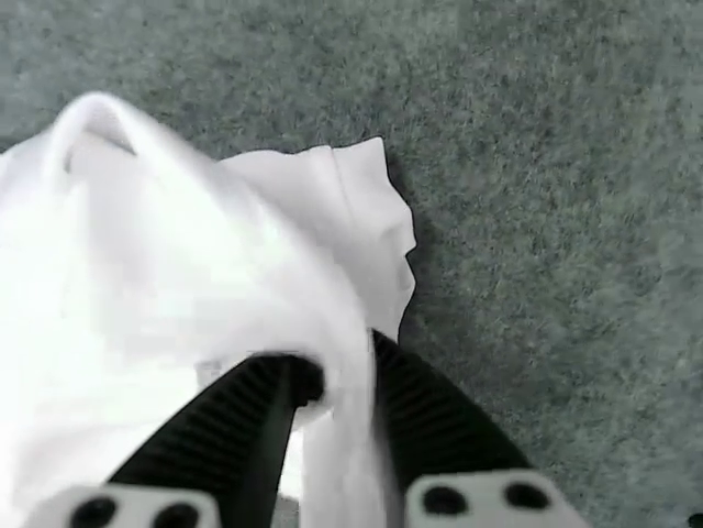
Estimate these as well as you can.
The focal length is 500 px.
The range from the camera to the surface at (335,123) is 0.184 m.
Comparing the surface at (660,446) and the surface at (342,130), the smaller distance from the camera belongs to the surface at (342,130).
The surface at (508,211) lies at roughly 0.194 m from the camera.
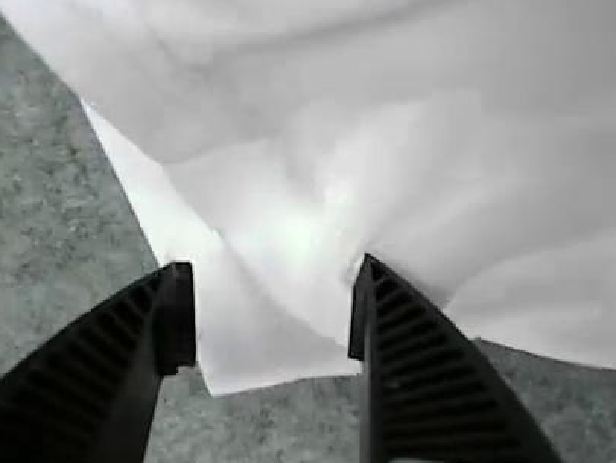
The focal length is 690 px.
The range from the camera to the surface at (120,116) is 0.121 m.
Comparing the white shirt near (391,41) and the surface at (186,399), the smaller distance from the camera belongs to the white shirt near (391,41).
The surface at (562,191) lies at roughly 0.137 m from the camera.
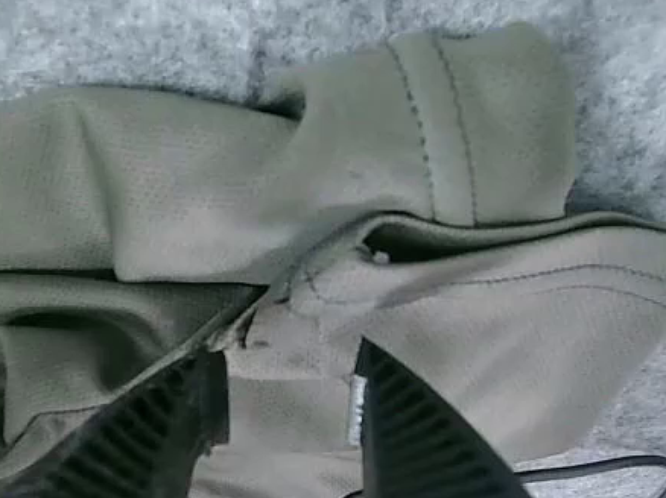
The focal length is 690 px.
The range from the camera to the olive shirt near (26,208) is 0.138 m.
Comparing the surface at (116,468) and the surface at (107,299), the smaller distance from the camera belongs to the surface at (116,468).
The folded sleeve cuff near (481,117) lies at roughly 0.121 m from the camera.
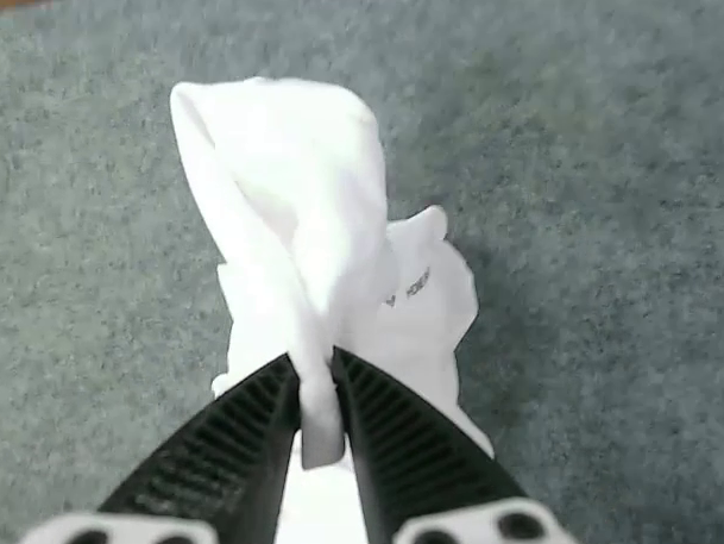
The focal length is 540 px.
The range from the camera to the white shirt near (298,227) is 0.146 m.
Comparing the surface at (471,507) and the surface at (385,68), the smaller distance from the camera belongs to the surface at (471,507).
The surface at (545,352) lies at roughly 0.246 m from the camera.
